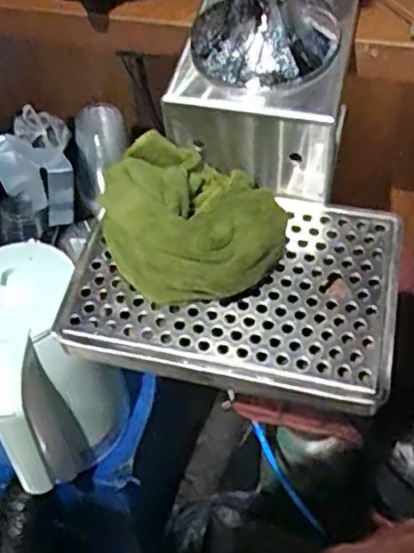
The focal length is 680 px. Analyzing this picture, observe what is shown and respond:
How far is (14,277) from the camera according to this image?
2.265ft

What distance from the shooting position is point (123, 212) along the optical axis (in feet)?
1.57

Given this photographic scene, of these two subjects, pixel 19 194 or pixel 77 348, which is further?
pixel 19 194

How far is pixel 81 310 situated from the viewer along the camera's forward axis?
1.615ft

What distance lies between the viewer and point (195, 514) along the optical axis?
999mm

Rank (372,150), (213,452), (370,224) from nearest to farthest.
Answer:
1. (370,224)
2. (372,150)
3. (213,452)

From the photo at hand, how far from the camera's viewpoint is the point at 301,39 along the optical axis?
476 mm

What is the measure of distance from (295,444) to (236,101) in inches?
23.46

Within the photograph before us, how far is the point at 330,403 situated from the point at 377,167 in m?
0.47

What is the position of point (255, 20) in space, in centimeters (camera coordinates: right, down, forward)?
(3.4, -18.1, 46.9)

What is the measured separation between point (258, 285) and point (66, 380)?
29.7cm

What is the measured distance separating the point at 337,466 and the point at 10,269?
0.53 m

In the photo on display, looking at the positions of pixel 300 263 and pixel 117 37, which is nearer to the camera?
pixel 300 263

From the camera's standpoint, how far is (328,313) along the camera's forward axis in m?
0.49

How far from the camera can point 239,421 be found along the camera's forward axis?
105.6cm

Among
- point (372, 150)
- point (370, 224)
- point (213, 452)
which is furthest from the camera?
point (213, 452)

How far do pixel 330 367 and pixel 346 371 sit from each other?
0.035 feet

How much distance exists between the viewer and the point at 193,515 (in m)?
1.00

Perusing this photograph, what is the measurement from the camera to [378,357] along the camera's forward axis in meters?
0.47

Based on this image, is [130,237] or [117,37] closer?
[130,237]

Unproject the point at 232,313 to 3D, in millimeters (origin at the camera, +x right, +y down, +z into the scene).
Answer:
(18, 26, 490)

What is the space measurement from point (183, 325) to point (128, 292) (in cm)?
4.9

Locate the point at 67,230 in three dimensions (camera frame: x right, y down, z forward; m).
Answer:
(-0.187, -0.061, 0.903)
